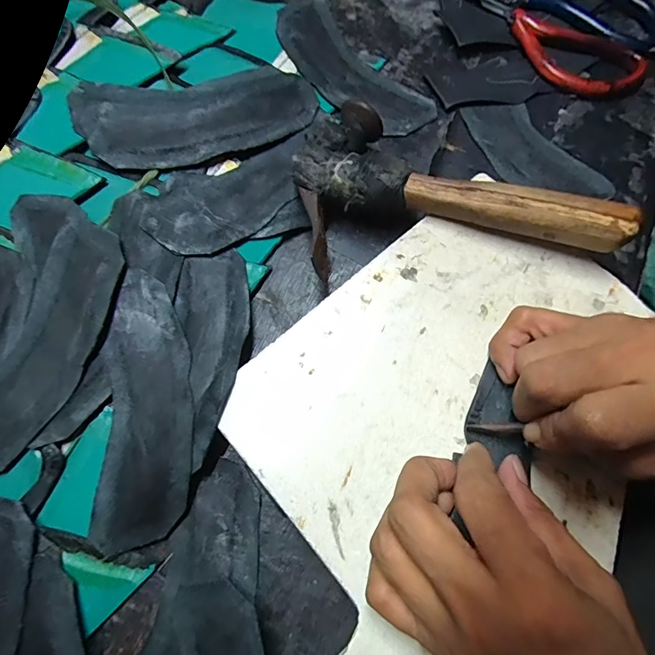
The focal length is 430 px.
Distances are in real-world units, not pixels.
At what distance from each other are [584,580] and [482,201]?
7.19 inches

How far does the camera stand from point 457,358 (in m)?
0.233

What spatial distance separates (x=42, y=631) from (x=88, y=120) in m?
0.289

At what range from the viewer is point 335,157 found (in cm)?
25.8

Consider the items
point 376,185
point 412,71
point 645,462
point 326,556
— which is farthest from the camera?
point 412,71

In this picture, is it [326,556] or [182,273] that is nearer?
[326,556]

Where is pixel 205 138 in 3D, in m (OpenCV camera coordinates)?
(-0.080, -0.124, 0.283)

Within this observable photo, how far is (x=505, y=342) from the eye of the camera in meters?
0.217

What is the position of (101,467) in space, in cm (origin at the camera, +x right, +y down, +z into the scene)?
(-11.9, 7.3, 22.7)

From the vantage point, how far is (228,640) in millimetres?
199

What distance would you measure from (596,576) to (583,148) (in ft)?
0.875

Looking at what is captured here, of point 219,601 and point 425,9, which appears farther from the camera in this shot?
point 425,9

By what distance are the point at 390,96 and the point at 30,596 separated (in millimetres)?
370

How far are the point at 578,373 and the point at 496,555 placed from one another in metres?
0.078

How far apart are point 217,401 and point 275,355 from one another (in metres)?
0.039

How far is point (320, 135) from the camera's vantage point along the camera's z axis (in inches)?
10.42

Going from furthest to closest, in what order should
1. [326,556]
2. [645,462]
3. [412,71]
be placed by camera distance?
[412,71]
[326,556]
[645,462]

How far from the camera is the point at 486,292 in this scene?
0.803ft

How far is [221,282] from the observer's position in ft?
0.858

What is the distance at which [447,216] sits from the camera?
0.844ft

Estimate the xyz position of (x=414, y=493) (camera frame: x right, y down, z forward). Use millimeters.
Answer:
(35, 67, 175)

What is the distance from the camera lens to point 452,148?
0.304m

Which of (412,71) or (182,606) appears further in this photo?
(412,71)
